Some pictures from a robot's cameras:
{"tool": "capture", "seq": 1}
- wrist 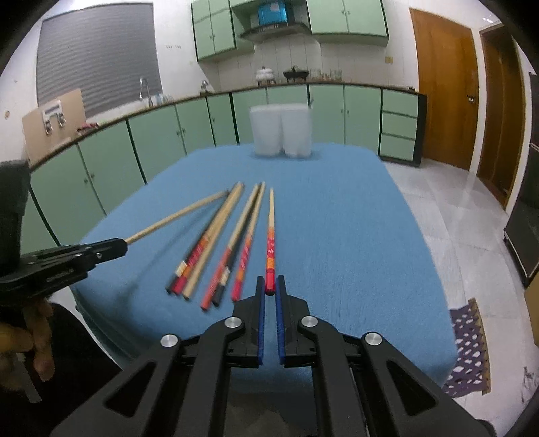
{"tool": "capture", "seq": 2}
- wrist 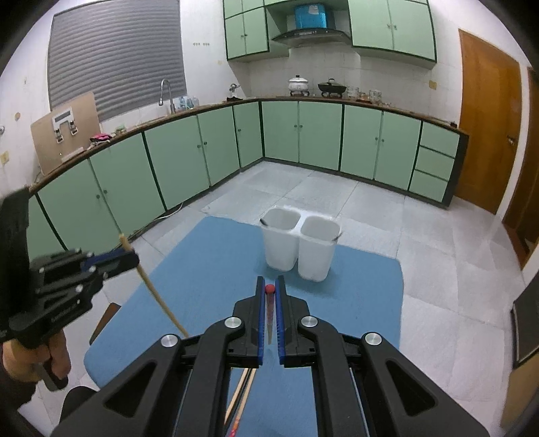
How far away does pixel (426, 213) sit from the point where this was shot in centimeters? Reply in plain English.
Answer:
The estimated depth of pixel (426, 213) from the camera is 142.0cm.
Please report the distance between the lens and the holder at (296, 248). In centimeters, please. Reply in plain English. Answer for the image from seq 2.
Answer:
Measured from the camera, the holder at (296, 248) is 39.8cm away.
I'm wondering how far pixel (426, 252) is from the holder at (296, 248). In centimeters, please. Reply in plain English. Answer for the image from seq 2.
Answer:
The 3D distance between the holder at (296, 248) and pixel (426, 252) comes to 122.1cm.
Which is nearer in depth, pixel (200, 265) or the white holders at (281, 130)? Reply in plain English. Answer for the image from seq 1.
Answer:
Depth-wise, of pixel (200, 265) and the white holders at (281, 130), the nearer is pixel (200, 265).
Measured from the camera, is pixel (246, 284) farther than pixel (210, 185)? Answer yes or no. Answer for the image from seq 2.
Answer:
no
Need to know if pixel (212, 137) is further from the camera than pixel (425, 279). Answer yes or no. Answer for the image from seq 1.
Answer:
yes
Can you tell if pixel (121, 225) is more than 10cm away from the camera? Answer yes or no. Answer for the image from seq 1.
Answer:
yes
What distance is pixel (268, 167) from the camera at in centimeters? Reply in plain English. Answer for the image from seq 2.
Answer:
The z-distance from the camera to pixel (268, 167) is 224.9cm.
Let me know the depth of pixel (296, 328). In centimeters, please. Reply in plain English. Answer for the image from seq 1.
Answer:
The distance from the camera to pixel (296, 328) is 7.8cm.
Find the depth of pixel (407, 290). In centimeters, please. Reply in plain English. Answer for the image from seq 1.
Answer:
The z-distance from the camera to pixel (407, 290) is 16.1cm.
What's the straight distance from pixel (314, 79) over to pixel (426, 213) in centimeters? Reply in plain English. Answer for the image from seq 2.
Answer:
Between pixel (314, 79) and pixel (426, 213), the distance is 194.0cm.
